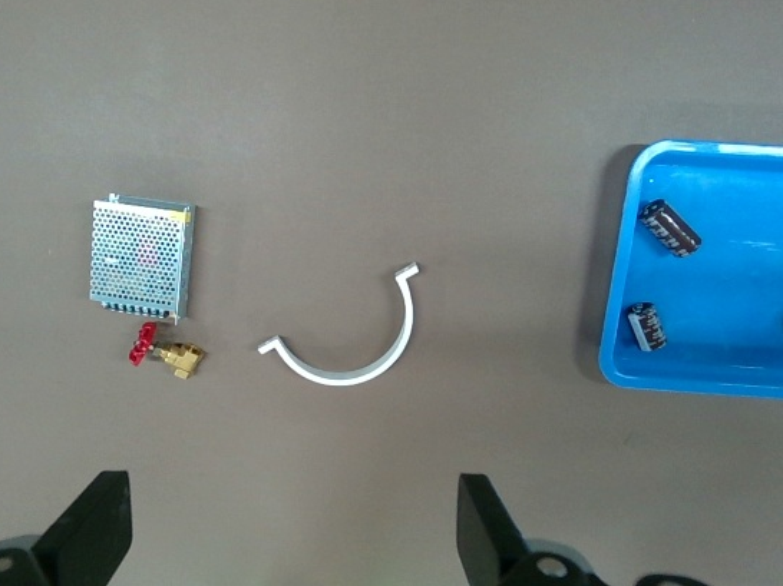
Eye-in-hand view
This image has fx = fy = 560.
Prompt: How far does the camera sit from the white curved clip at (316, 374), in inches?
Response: 24.8

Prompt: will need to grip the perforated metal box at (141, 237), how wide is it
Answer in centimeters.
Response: 10.4

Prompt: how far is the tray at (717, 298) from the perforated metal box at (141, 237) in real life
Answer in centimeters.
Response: 63.1

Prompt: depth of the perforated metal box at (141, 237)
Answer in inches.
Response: 23.2

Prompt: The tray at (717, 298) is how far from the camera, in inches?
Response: 23.9

